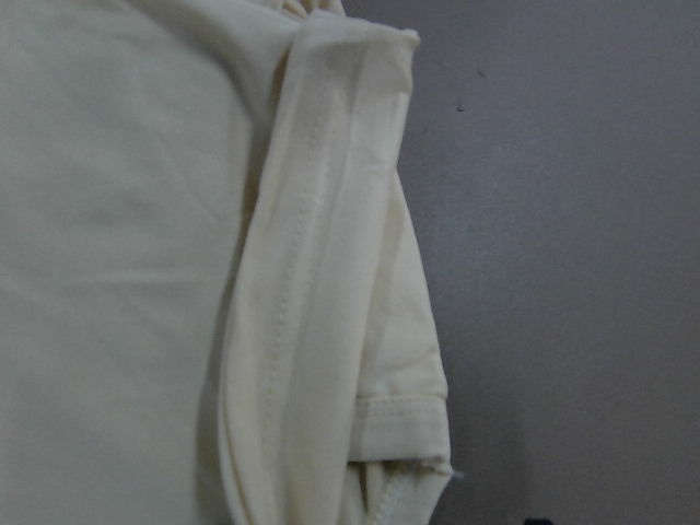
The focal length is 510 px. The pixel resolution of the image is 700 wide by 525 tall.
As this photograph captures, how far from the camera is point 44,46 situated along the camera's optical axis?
17.8 centimetres

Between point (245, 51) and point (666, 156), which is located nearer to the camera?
point (245, 51)

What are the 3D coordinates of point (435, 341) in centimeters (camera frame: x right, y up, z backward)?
(2.8, -2.7, -16.8)

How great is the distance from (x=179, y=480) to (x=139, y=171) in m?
0.099

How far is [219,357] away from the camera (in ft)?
0.510

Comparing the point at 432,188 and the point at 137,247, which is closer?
the point at 137,247

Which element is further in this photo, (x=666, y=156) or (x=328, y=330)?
(x=666, y=156)

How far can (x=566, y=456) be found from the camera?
0.550 feet

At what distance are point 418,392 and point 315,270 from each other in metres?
0.051

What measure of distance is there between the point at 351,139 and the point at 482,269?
0.066m

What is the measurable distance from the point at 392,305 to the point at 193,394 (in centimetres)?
6.9

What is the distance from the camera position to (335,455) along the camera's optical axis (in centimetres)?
15.1

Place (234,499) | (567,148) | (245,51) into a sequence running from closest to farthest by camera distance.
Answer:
(234,499) < (245,51) < (567,148)

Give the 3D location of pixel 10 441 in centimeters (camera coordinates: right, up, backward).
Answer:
(-9.4, -5.0, -13.9)

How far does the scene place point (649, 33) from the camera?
9.23 inches

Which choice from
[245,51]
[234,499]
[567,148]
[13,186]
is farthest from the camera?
[567,148]

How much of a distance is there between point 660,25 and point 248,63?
0.639 ft

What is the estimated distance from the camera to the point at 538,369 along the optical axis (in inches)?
6.89

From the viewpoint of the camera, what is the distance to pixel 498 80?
210mm

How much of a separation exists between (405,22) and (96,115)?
0.412 ft

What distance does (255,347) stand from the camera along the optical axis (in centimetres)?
15.8

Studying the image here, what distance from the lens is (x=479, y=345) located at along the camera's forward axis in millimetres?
174

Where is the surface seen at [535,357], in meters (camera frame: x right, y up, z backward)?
(0.064, -0.034, -0.176)
